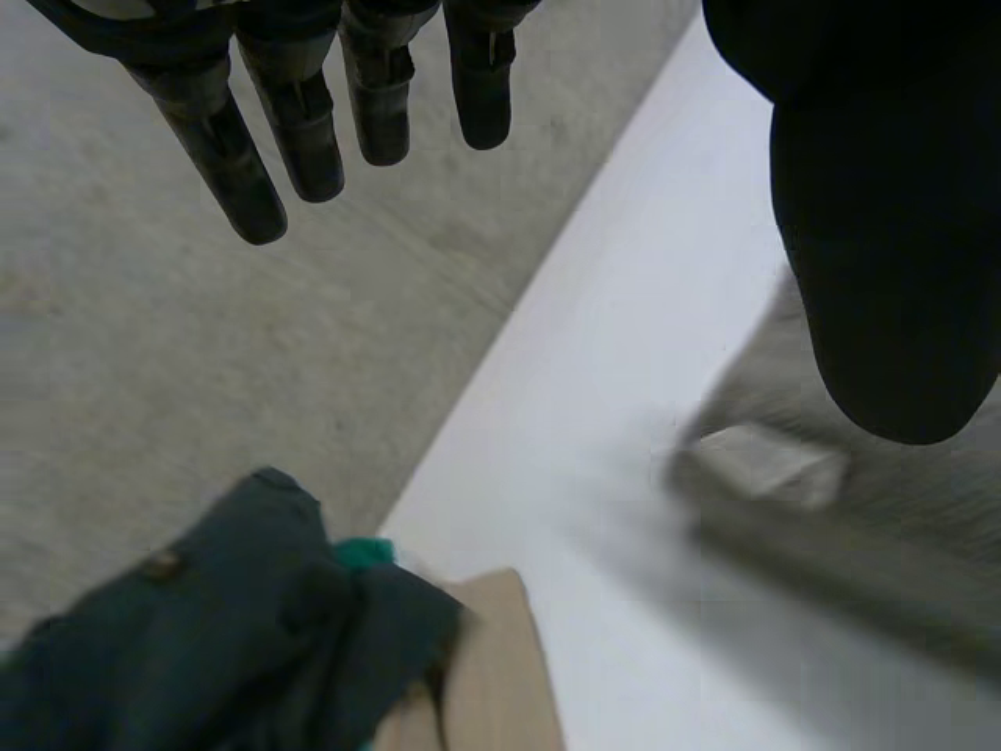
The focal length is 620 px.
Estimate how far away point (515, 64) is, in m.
0.692
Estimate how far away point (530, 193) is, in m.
0.710
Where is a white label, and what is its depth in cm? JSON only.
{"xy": [767, 465], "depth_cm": 25.0}
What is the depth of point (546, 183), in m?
0.715
